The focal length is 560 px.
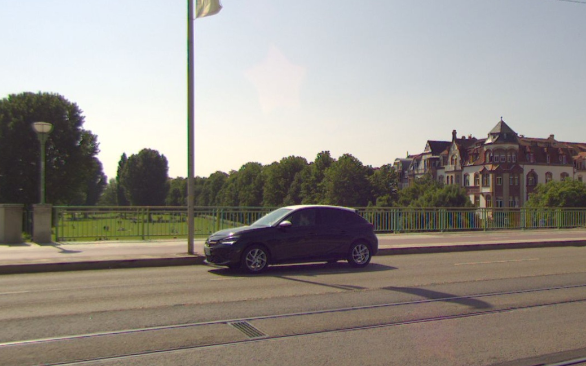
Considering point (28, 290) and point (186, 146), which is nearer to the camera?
point (28, 290)

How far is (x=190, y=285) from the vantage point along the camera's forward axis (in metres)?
9.44

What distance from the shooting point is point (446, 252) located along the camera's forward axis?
14796 mm

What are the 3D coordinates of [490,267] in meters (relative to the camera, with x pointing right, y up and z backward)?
(4.22, -1.73, -11.39)

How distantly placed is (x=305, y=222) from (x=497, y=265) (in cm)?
431

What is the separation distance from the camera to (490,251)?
15.0 meters

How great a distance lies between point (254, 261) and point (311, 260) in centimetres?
133

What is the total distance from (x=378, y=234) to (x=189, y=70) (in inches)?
251

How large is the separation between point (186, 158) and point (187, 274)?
460cm

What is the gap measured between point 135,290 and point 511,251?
408 inches

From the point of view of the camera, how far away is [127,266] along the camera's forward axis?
12709 millimetres

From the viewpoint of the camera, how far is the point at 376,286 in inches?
323

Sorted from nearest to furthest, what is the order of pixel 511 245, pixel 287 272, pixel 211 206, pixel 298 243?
pixel 287 272
pixel 298 243
pixel 511 245
pixel 211 206

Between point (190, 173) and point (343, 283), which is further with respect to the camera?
point (190, 173)

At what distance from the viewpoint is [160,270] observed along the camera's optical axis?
12.0 meters

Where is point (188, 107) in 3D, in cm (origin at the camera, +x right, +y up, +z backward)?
(-262, 187, -1486)

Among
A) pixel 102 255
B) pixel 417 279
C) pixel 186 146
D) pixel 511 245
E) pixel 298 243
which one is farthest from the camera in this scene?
pixel 511 245

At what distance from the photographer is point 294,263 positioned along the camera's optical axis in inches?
496

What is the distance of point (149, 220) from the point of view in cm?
1918

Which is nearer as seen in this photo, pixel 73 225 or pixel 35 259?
pixel 35 259

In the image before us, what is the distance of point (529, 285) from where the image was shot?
830 centimetres

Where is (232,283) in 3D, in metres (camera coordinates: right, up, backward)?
(-0.99, -1.64, -9.63)

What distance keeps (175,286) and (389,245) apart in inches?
222
